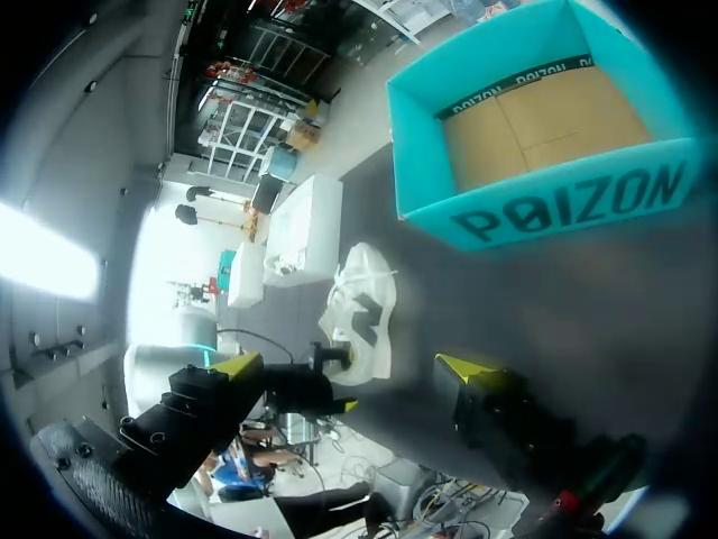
[request] Is the spot at column 168, row 288 more distant from the camera than 90 cm? True or false?
[reply] True.
[request] How far off is the white shoe at column 361, row 307 from whoever took this picture, in centimetres?
[reply] 42 cm.
[request] From this vantage point, how far off is the teal shoebox at column 537, row 217, in centimetres?
[reply] 20 cm.
[request] How much distance separates the camera from the spot at column 167, row 283, in centimetres?
[reply] 140 cm.
[request] Next, the distance between the spot at column 198, row 177 and the teal shoebox at column 537, row 217. Report lengths in centimetres.
[reply] 542 cm.
[request] I'm trying to figure out if the spot at column 432, row 168 or the spot at column 240, row 142 is closer to the camera. Which?
[reply] The spot at column 432, row 168.
[request] Quick one: depth of the spot at column 259, row 118, in centimetres?
[reply] 331 cm.
